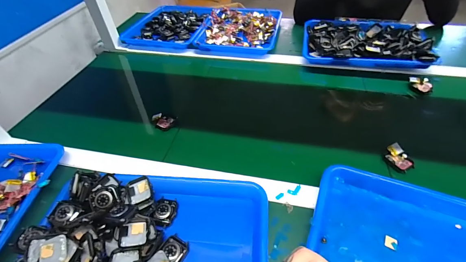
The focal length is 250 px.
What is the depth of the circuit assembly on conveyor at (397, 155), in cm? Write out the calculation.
Opposite edges: (387, 146), (407, 170)
Physical size ≈ 5.7 cm
Size in pixels = √((407 − 387)² + (170 − 146)²) = 31 px
Distance from the camera = focal length × physical size ÷ size in pixels = 250 × 5.7 ÷ 31 = 46.0 cm
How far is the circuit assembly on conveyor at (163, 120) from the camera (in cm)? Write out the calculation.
Opposite edges: (151, 118), (174, 125)
Physical size ≈ 5.4 cm
Size in pixels = √((174 − 151)² + (125 − 118)²) = 24 px
Distance from the camera = focal length × physical size ÷ size in pixels = 250 × 5.4 ÷ 24 = 56.2 cm
